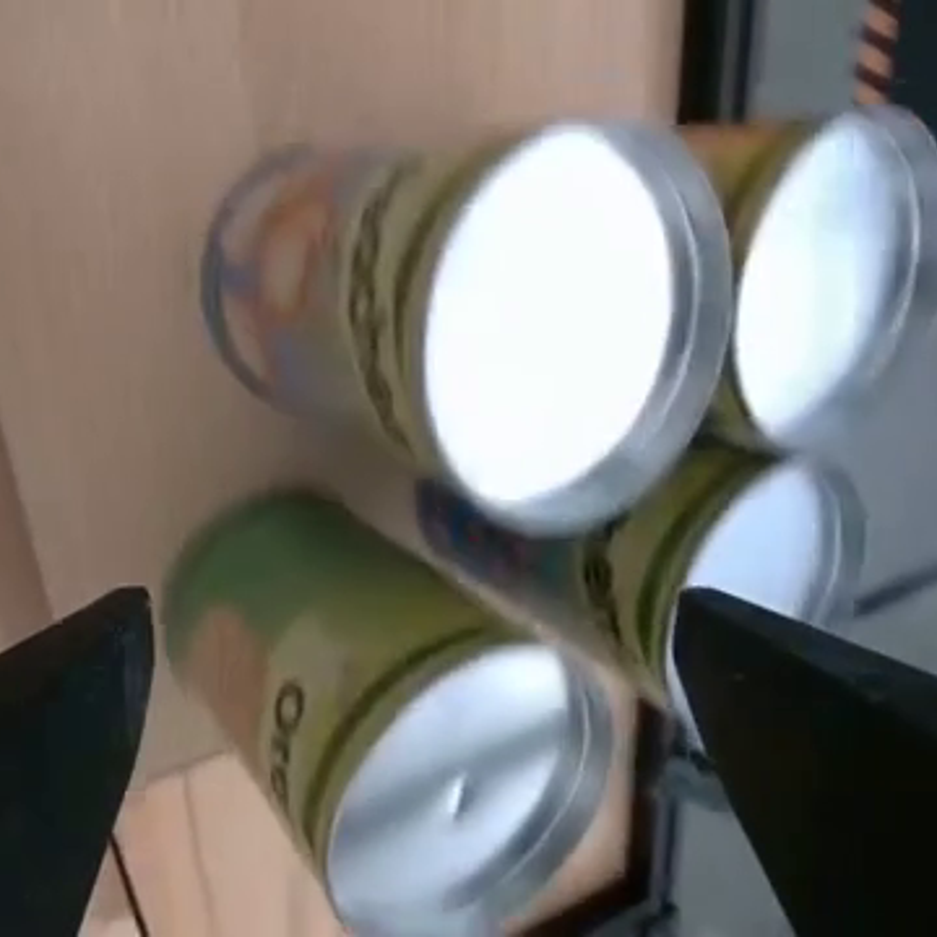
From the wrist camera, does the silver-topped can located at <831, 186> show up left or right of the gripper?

Right

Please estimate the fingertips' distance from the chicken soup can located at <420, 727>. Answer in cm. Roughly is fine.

~6cm

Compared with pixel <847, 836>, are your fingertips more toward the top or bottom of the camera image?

Top

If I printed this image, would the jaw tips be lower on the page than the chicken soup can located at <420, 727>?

No

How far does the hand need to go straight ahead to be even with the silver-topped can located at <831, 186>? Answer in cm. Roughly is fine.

~9cm

